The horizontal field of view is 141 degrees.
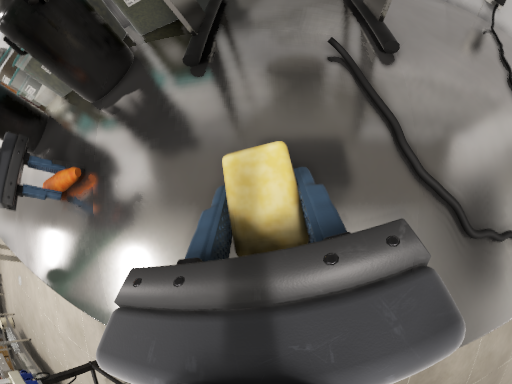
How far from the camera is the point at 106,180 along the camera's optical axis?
22.4cm

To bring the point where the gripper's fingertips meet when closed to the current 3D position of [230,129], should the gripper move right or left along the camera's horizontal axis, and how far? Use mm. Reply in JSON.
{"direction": "left", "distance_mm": 31}

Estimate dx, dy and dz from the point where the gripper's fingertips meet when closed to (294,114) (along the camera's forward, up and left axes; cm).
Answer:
(3.7, 7.2, -3.1)

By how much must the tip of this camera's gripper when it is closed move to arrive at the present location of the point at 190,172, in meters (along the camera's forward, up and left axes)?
(0.044, 0.016, 0.070)

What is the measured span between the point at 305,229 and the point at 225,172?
0.062 m

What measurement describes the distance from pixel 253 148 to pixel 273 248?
0.064 meters

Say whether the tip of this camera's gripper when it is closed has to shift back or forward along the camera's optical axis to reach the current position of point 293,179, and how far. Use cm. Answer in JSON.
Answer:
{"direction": "back", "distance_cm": 2.9}

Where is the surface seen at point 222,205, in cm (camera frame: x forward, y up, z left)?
(12.7, -0.8, 2.1)

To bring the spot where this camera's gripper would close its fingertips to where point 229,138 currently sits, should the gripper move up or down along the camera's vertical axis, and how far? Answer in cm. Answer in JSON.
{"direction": "up", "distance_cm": 4.9}

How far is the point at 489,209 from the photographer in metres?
0.119

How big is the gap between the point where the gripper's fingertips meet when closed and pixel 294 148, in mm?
54

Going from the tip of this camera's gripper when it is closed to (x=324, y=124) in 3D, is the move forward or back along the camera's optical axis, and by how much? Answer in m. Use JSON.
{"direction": "forward", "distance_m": 0.028}

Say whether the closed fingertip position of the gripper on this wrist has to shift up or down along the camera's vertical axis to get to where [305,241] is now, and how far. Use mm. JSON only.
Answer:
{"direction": "down", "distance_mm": 31}

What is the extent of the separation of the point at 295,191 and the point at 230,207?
4.1cm

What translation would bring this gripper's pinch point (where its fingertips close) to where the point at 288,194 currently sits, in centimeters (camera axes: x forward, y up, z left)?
(-3.2, -0.4, -1.3)

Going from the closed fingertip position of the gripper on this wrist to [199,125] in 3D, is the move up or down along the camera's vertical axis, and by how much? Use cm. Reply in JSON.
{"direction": "up", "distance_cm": 6.8}

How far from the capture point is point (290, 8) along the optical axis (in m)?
0.247

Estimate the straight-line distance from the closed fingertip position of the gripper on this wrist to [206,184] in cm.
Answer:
6.4

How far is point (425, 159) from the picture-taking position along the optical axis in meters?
0.151

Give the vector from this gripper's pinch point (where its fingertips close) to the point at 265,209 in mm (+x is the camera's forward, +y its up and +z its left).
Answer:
(-32, -13, 0)
